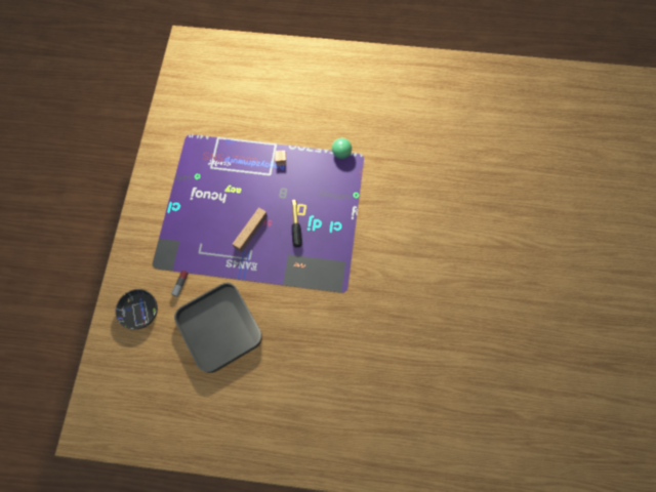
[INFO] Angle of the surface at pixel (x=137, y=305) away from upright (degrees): 90 degrees
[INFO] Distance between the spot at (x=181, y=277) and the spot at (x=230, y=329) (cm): 13.9cm
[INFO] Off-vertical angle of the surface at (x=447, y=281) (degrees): 90 degrees
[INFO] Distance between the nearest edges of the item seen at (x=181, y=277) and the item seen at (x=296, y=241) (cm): 20.9cm
